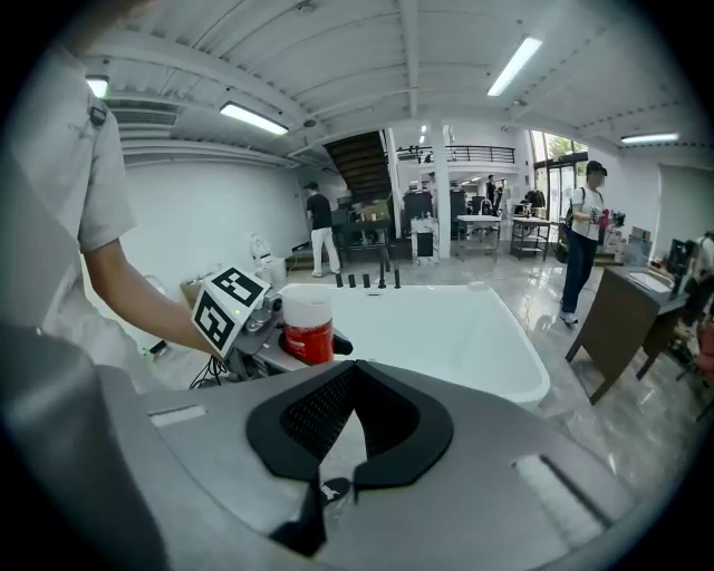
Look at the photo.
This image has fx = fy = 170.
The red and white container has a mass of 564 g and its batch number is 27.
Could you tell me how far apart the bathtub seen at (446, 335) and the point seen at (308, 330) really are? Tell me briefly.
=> About 1.04 m, straight-line.
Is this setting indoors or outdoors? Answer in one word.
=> Indoors
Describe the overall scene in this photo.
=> A wide fisheye view shows a bright indoor space with white walls, ceiling lights and a shiny floor. In front is a gripper with black jaws, and a person on the left is by another gripper device with black-and-white square markers, next to a red and white container. Beyond a large white tub-like basin, several people stand among desks and equipment.
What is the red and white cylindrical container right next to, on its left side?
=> It is right next to a gripper device carrying black-and-white square markers.
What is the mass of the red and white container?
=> The red and white container has a mass of 564 g.
